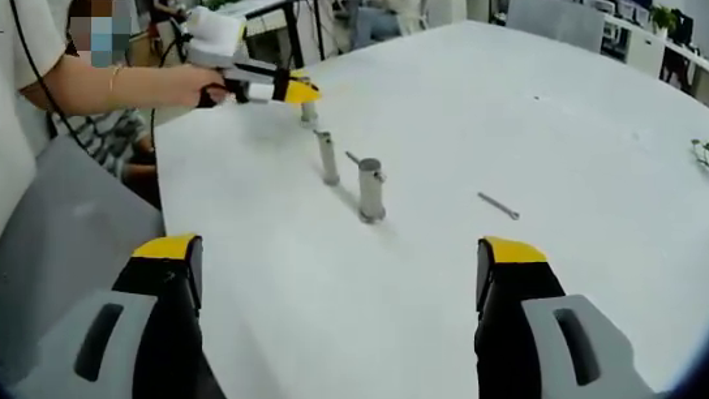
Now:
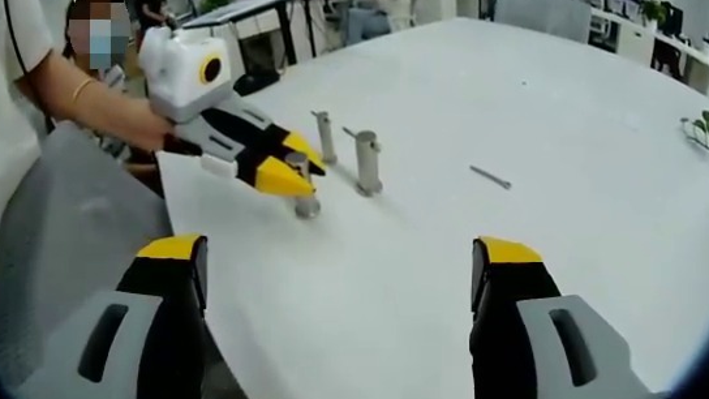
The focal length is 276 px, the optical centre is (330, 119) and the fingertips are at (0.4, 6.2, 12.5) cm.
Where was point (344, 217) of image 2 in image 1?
[345, 243]
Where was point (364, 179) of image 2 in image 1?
[367, 206]
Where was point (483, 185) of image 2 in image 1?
[490, 214]
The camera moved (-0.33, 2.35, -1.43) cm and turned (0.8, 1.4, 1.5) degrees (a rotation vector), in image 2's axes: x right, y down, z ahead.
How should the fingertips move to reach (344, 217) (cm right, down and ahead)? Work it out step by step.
Match in image 1: (345, 243)
Lens distortion: too large to triangulate
Depth ≈ 24.8 cm
Right of the camera ≈ 1.3 cm
Down from the camera ≈ 9.2 cm
From the fingertips = (right, down, depth) - fingertips = (1.3, 9.2, 24.8) - (0.4, 6.2, 12.5) = (0.9, 3.0, 12.3) cm
Between the fingers? no
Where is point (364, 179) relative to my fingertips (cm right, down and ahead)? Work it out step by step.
Match in image 1: (367, 206)
Lens distortion: small
With the camera's turn undone = (367, 206) rotated by (-0.8, -1.4, -1.5) degrees = (363, 209)
Parallax in y = 209 - 179 = 30 px
Pixels from centre = 209 - 119 = 90 px
Depth = (focal length * move down - pixels from centre * move ahead) / parallax = (276 * 2.35 - 90 * (-1.43)) / 30 = (648.6 - (-128.7)) / 30 = 777.3 / 30 = 25.9 cm
Right of the camera = (x - centre x) * depth / focal length = (364 - 330) * 25.9 / 276 = 3.2 cm
Down from the camera = (y - centre y) * depth / focal length = (179 - 119) * 25.9 / 276 = 5.6 cm
From the fingertips = (right, down, depth) - fingertips = (3.2, 5.6, 25.9) - (0.4, 6.2, 12.5) = (2.8, -0.6, 13.4) cm
Between the fingers? no
